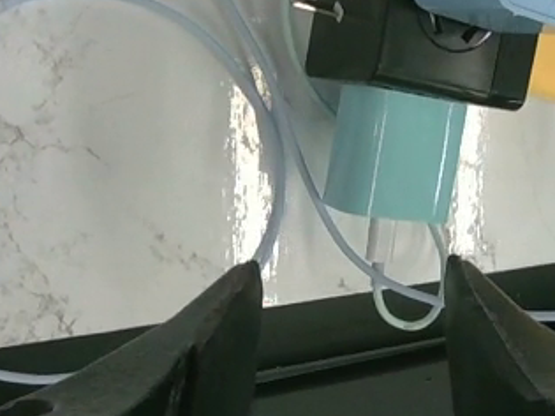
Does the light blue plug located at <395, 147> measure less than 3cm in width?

No.

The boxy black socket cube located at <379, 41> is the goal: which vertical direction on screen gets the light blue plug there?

up

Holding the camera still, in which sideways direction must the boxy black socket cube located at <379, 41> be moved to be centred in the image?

left

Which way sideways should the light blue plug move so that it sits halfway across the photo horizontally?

left

